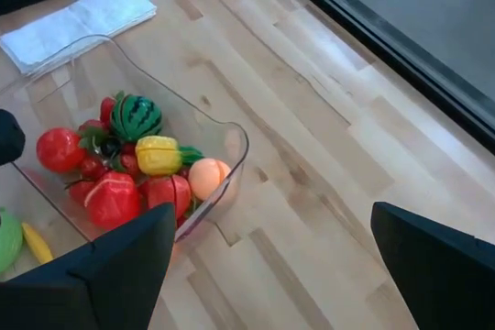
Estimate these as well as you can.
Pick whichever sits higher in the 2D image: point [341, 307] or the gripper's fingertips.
In the 2D image, the gripper's fingertips appear higher than point [341, 307].
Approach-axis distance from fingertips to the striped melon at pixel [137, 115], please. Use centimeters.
25.8 cm forward.
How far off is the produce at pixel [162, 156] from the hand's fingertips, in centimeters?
It measures 26.4 cm.
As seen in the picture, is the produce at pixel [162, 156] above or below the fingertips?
The produce at pixel [162, 156] appears above the fingertips in the picture.
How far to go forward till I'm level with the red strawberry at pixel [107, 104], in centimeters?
27.9 cm forward.
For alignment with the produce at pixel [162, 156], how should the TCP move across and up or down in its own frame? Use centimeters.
Move the gripper 11.7 cm to the left and 5.7 cm down.
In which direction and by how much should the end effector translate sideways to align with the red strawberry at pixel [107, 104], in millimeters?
Maybe 195 mm to the left.
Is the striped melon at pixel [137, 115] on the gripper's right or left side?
My answer: left.
